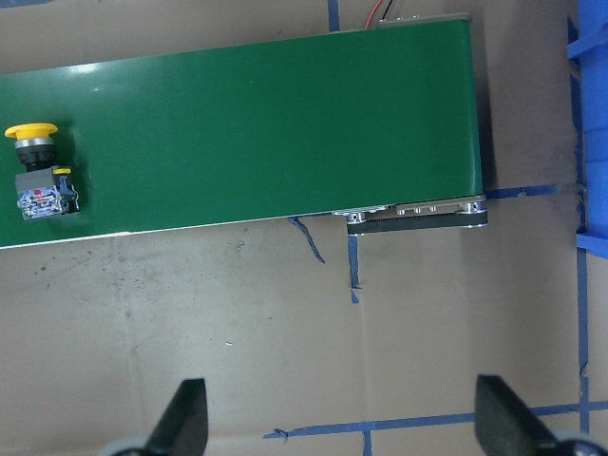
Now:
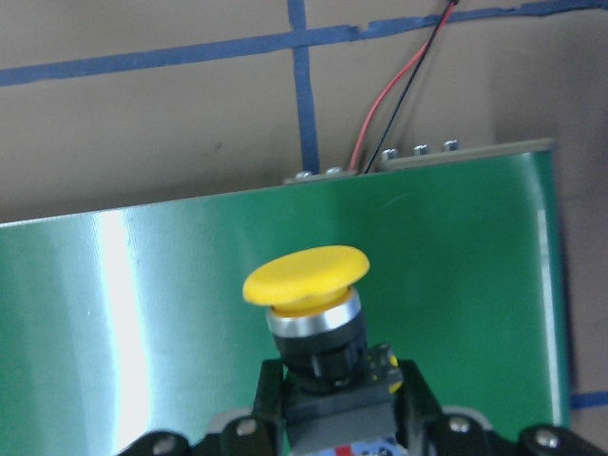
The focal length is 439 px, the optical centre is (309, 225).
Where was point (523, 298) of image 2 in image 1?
[453, 102]
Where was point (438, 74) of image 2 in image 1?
out of view
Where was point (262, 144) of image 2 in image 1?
[305, 32]
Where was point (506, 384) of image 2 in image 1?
[444, 150]
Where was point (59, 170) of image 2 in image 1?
[178, 46]
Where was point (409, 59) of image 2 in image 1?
out of view
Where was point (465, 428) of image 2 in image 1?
on the gripper
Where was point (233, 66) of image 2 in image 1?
out of view
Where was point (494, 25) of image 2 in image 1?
out of view
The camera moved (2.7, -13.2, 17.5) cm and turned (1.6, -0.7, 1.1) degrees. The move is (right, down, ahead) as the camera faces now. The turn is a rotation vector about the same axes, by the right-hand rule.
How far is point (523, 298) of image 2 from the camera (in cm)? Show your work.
In image 1: (453, 102)
Lens distortion: small
With the camera's turn undone = (453, 102) rotated by (-1.6, 0.7, -1.1) degrees = (456, 112)
Shift in y = 112 − 298 = -186 px
Pixels from centre = 112 − 225 = -113 px
Depth = (focal length × move down − pixels from centre × move ahead) / shift = (439 × (-13.2) − (-113) × 17.5) / (-186) = (-5794.8 − (-1977.5)) / (-186) = -3817.3 / (-186) = 20.5 cm
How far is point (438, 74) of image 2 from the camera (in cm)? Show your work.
In image 1: out of view, so can't triangulate
Depth by eye ≈ 26.5 cm
